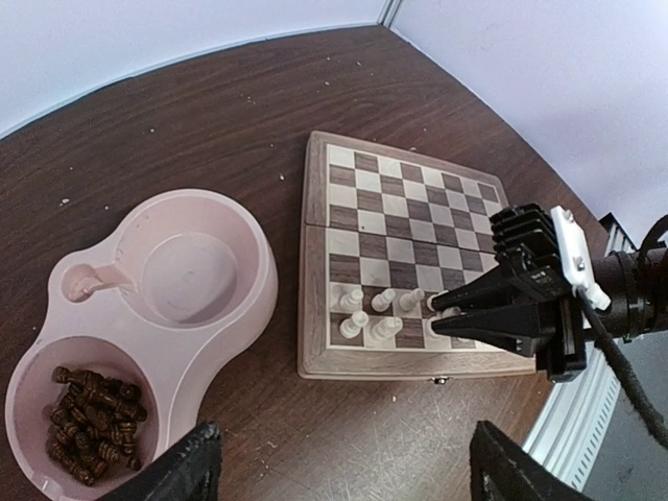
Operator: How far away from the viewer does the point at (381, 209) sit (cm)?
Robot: 38.0 cm or so.
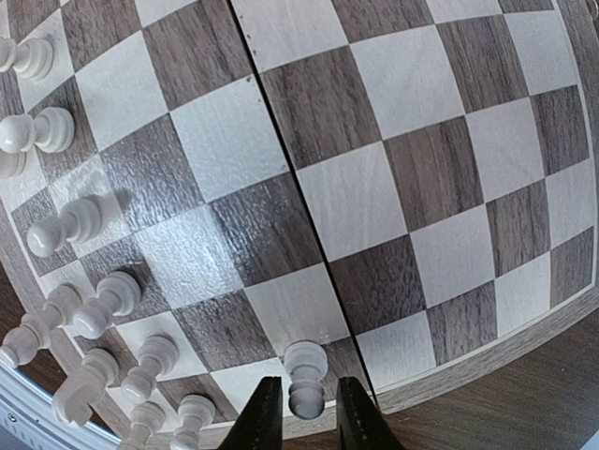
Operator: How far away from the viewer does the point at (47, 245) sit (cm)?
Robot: 7.1 cm or so.
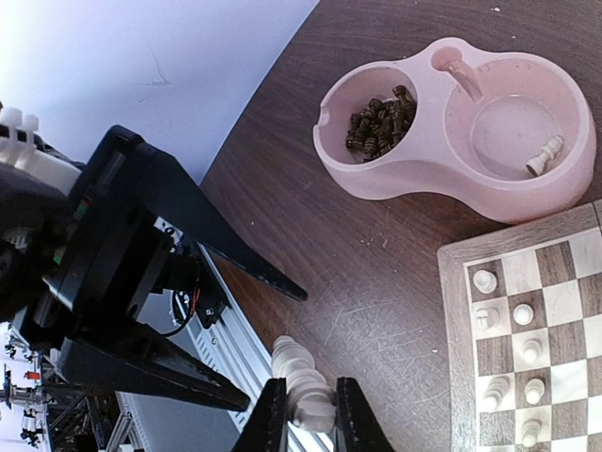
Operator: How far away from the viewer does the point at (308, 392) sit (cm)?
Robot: 8.6 cm or so.
